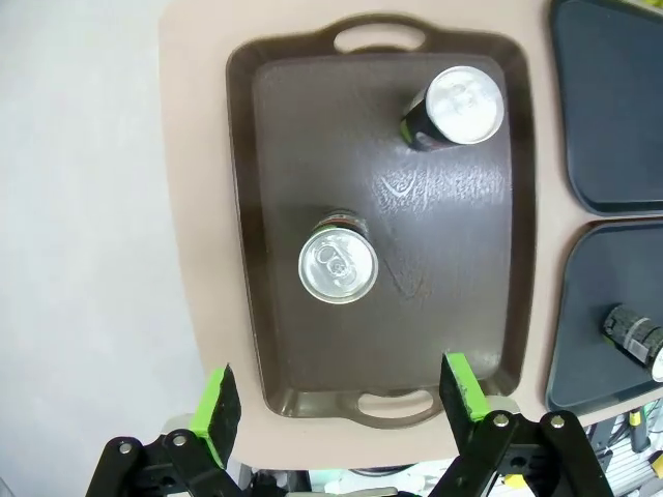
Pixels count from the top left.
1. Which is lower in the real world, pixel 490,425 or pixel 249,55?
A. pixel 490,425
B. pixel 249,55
B
